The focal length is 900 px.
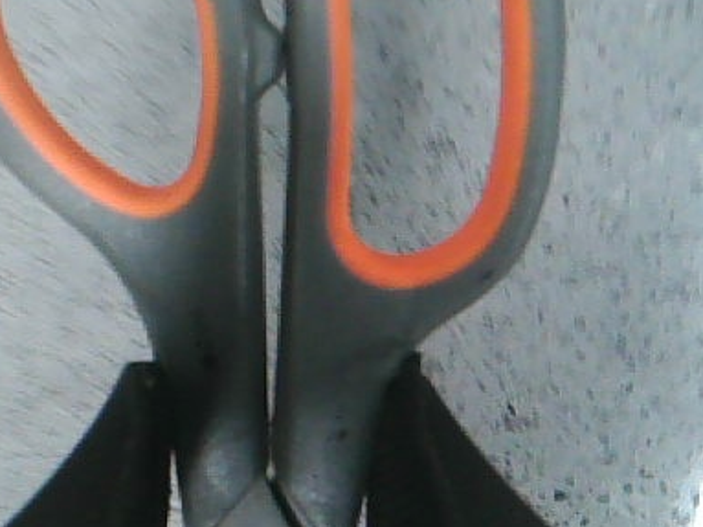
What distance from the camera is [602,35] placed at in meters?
0.248

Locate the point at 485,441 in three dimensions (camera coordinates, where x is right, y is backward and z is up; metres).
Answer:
(0.037, -0.267, -0.050)

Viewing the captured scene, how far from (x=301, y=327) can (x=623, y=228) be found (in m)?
0.165

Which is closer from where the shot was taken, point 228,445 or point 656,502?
point 228,445

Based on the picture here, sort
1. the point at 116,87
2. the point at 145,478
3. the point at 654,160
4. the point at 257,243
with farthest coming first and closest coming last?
the point at 116,87 → the point at 654,160 → the point at 257,243 → the point at 145,478

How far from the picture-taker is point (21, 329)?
0.300 m

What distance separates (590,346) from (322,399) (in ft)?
0.532

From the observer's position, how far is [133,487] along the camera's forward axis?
8.6cm

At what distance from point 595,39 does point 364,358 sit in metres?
0.170

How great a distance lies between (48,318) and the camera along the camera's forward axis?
0.974 feet

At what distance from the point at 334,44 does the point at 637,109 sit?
17.0 centimetres

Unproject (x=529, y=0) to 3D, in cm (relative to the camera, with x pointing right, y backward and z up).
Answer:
(1.9, -9.8, 2.8)

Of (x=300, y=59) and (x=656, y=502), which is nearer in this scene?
(x=300, y=59)

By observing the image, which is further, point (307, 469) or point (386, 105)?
point (386, 105)

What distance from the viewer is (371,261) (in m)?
0.107

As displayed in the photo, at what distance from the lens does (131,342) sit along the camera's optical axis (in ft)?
0.954

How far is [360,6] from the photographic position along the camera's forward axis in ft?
0.861

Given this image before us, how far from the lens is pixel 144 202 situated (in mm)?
106

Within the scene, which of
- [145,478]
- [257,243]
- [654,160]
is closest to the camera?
[145,478]

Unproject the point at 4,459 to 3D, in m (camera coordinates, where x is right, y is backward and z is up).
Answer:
(-0.117, -0.306, -0.066)

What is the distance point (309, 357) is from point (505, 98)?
0.124ft

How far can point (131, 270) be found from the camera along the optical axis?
0.108m
